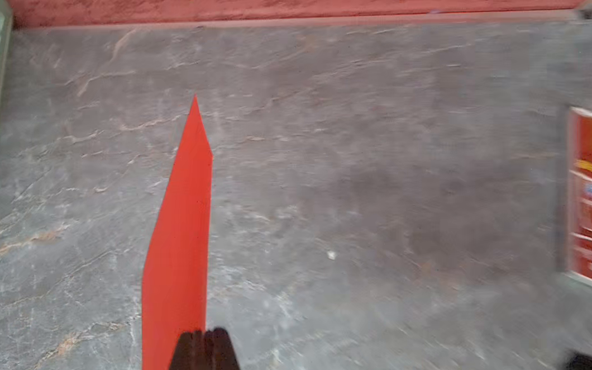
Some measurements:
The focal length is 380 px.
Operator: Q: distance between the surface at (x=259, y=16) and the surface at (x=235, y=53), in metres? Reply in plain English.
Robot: Close to 0.08 metres.
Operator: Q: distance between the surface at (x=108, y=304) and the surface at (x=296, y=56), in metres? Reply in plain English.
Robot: Close to 0.35 metres.
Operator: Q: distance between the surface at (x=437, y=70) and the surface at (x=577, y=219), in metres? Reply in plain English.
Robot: Close to 0.21 metres.
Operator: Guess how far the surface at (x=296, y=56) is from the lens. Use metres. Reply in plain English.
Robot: Depth: 0.49 metres.
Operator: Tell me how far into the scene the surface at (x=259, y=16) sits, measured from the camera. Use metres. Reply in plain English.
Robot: About 0.51 metres.
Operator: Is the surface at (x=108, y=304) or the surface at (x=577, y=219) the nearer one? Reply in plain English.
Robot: The surface at (x=108, y=304) is the nearer one.
